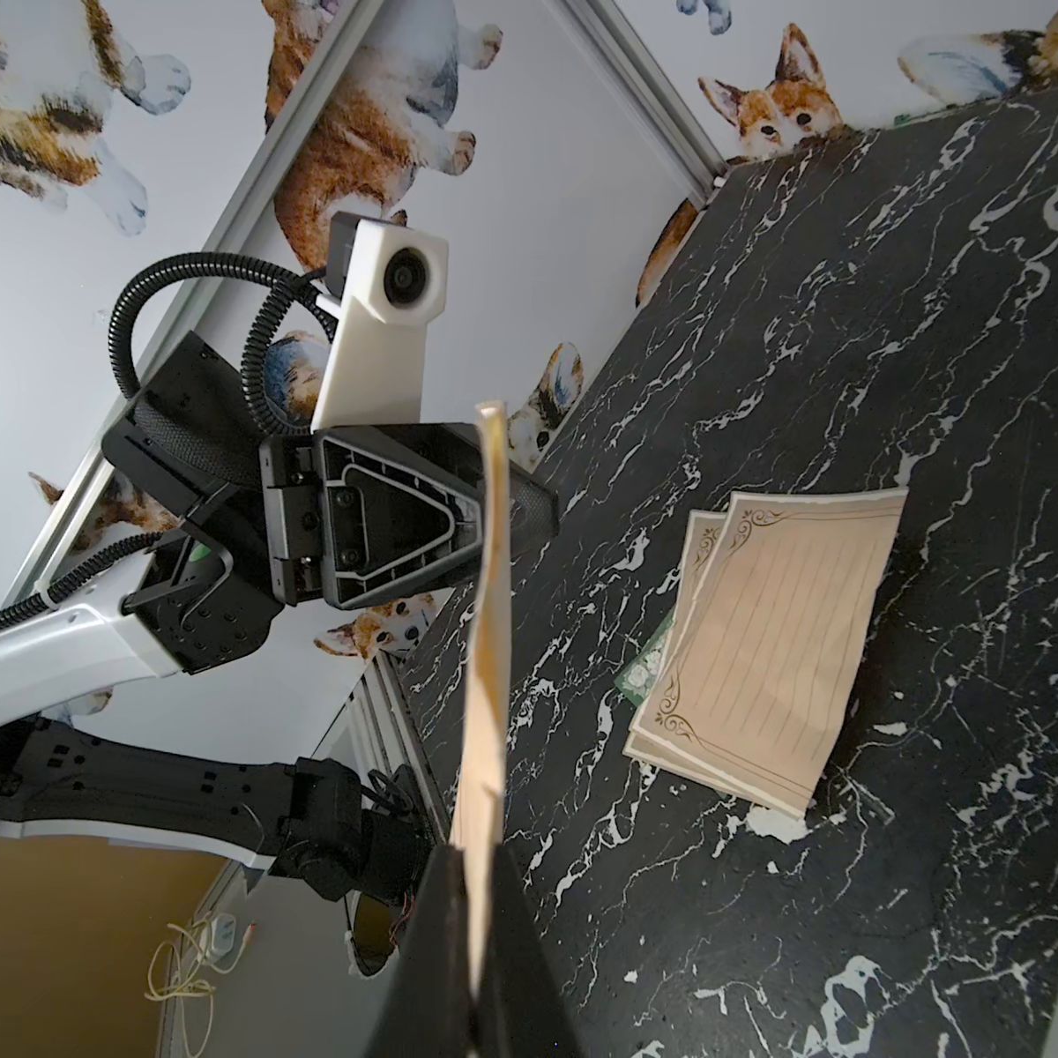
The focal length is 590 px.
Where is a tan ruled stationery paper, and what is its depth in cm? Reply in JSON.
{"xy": [745, 703], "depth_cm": 37.6}
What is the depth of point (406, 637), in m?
0.842
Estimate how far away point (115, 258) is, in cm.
59.8
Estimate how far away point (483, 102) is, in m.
0.646
